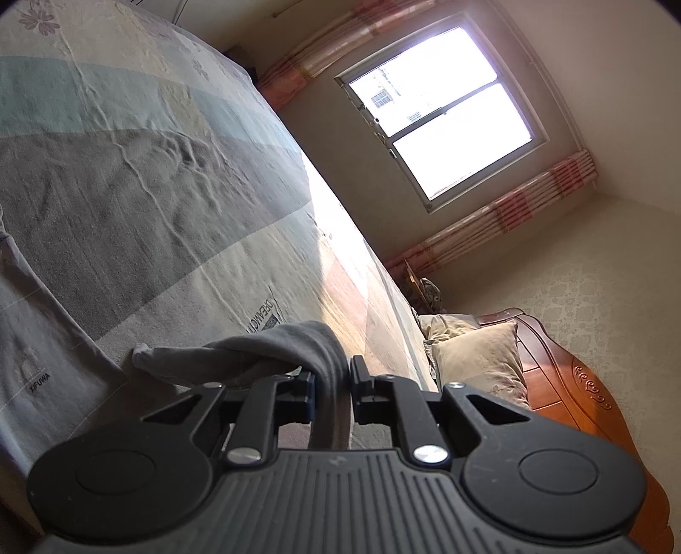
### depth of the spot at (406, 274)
Looking through the camera, the spot at (406, 274) is about 2301 mm away.

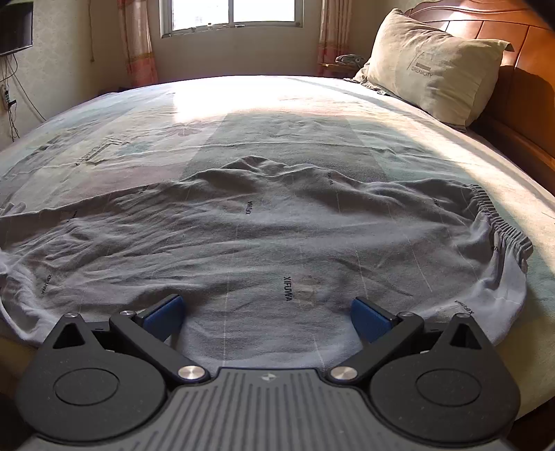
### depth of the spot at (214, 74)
Looking through the camera, the spot at (214, 74) is about 2144 mm away.

